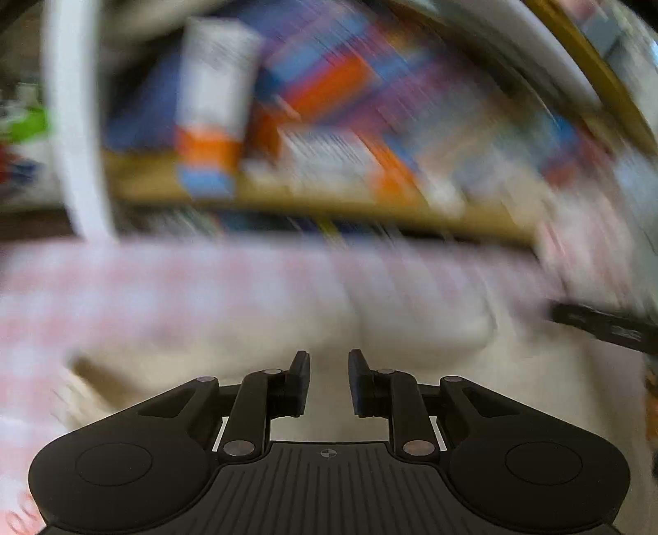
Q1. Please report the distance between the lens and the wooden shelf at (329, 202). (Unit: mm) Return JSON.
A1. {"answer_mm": 298}

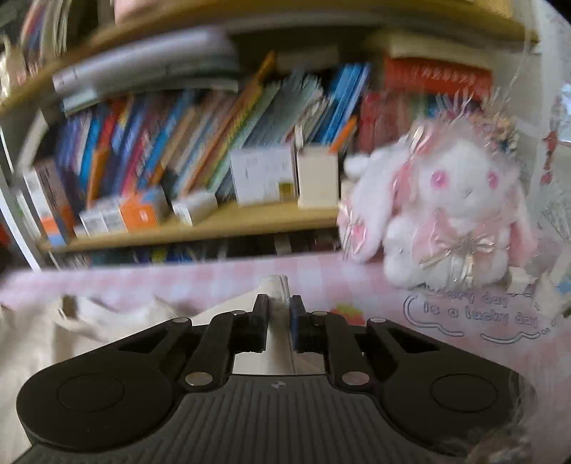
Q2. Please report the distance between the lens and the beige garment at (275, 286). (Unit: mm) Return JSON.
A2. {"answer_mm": 142}

